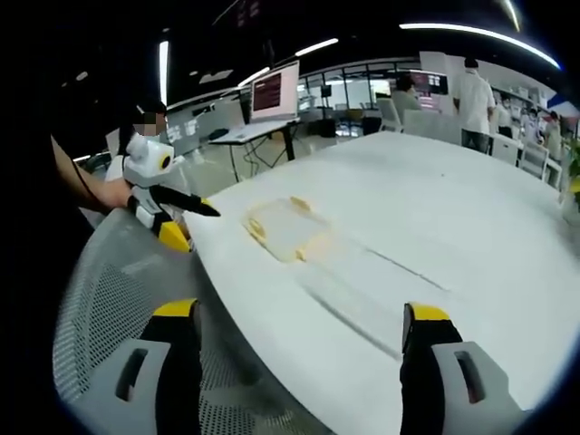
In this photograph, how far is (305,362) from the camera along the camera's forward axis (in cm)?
15.5

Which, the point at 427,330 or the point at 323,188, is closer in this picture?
the point at 427,330

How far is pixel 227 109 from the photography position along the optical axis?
435.1 centimetres

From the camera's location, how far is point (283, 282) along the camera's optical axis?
24.8 cm

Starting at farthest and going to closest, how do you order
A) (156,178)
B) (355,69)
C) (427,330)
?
(355,69) > (156,178) > (427,330)

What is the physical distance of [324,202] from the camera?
0.404 meters

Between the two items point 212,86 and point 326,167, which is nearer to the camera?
point 326,167

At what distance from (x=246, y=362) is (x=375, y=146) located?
85.2 cm

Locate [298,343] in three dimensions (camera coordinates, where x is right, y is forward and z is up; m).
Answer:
(0.001, 0.174, -0.130)

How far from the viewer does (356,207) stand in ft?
1.216

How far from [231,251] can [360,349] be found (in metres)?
0.254

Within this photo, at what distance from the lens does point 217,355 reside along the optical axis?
16.6cm

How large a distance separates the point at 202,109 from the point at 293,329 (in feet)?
18.677

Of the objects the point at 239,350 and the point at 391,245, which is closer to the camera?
the point at 239,350

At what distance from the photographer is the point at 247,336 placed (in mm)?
187

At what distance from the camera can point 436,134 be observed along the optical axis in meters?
1.010

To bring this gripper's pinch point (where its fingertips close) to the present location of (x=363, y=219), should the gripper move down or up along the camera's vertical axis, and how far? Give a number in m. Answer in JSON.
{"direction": "up", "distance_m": 0.057}

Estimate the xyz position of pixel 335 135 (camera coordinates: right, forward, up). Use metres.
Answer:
(0.969, 4.487, 2.165)

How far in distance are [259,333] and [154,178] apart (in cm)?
26.3

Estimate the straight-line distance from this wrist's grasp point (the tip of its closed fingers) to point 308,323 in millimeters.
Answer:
88

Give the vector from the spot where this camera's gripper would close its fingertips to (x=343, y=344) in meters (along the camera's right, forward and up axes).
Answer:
(0.036, 0.036, -0.072)

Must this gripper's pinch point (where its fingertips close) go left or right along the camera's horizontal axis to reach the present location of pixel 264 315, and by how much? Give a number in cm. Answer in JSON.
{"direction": "left", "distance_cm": 5.1}

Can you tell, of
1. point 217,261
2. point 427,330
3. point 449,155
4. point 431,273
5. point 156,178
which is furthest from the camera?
point 449,155

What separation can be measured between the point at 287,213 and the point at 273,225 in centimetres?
4.4

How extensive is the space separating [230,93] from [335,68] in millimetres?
3029

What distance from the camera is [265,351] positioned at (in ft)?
0.558

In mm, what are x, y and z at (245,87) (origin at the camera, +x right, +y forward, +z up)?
(-1502, 4402, 3821)
